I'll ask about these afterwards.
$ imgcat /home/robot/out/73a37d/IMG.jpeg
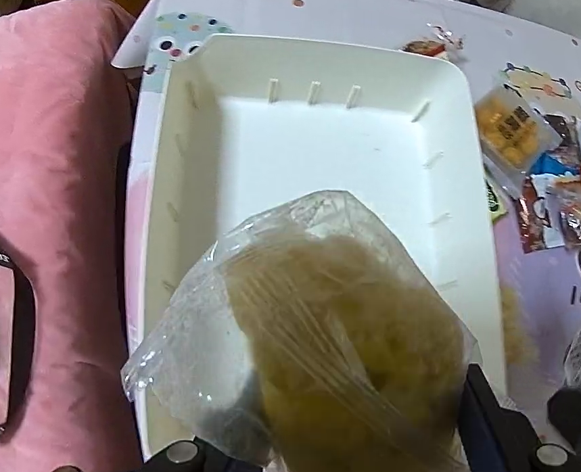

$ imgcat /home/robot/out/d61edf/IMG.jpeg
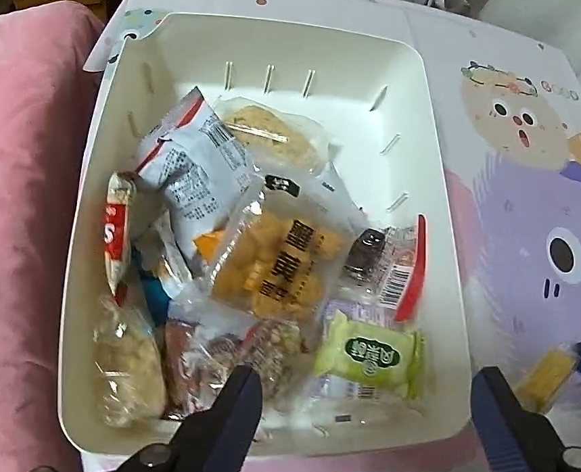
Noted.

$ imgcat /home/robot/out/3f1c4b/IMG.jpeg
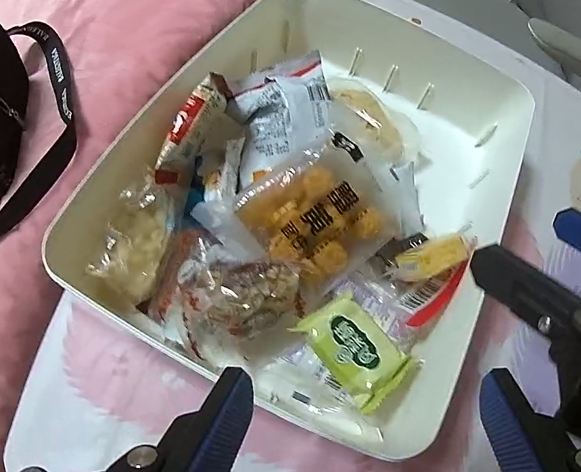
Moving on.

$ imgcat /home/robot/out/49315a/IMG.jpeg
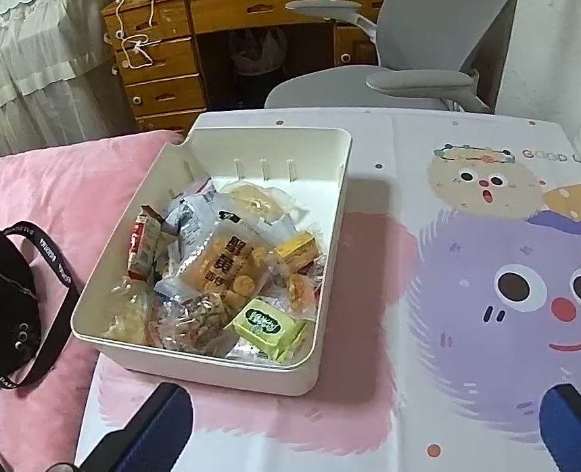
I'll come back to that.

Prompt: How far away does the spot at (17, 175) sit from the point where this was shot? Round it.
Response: 37 in

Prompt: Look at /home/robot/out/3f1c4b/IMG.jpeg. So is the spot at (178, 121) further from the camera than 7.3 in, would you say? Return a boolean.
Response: True

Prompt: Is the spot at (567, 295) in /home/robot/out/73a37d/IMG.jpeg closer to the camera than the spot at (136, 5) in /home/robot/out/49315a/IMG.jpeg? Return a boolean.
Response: True

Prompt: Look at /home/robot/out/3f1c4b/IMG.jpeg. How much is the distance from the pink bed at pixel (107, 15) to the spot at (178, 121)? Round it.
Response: 20 in

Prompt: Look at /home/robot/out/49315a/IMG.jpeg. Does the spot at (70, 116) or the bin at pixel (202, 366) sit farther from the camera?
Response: The spot at (70, 116)

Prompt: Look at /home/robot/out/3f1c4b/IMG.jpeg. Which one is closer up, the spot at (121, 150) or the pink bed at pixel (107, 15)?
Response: The spot at (121, 150)

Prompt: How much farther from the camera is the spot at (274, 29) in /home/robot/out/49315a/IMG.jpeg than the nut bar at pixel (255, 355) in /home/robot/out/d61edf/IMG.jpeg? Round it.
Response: 56 in

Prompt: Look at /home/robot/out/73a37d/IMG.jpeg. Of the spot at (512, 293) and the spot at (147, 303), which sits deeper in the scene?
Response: The spot at (512, 293)

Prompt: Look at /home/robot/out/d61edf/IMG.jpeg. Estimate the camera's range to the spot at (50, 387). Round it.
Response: 17 in

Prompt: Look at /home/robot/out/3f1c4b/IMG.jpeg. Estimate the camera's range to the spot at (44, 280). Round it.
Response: 17 in

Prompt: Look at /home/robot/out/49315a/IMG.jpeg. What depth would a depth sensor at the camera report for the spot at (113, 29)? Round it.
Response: 52 in

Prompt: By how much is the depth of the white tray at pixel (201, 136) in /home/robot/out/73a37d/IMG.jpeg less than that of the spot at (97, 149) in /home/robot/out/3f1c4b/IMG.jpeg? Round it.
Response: 5 in

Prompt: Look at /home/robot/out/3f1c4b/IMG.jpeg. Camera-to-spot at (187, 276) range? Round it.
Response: 10 in

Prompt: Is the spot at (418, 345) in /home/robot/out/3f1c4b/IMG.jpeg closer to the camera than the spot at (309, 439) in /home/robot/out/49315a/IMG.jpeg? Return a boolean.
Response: True

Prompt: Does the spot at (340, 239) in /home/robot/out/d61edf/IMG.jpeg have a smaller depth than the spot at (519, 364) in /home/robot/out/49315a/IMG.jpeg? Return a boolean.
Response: True

